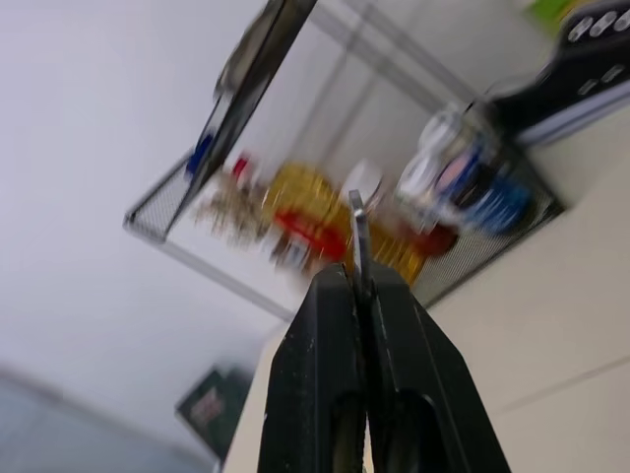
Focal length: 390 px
Does point <171, 187> sit beyond the 120 centimetres mark from the camera? Answer yes or no.
no
From the camera, how far is point <491, 264>? Reply in plain English.
Point <491, 264> sits about 39.0 centimetres away.
farther from camera: point <229, 176> or point <228, 75>? Reply in plain English.
Point <229, 176> lies farther out.
Is it point <416, 83> or point <535, 137> that's closer to the camera? Reply in plain English.
It looks like point <535, 137> is nearer.
distance from point <535, 137> to point <382, 244>? Reply in plain English.
About 20.6 centimetres.
Checking: how far is point <382, 244> from my camera right now? Reply in plain English.
Looks like 49.1 centimetres.
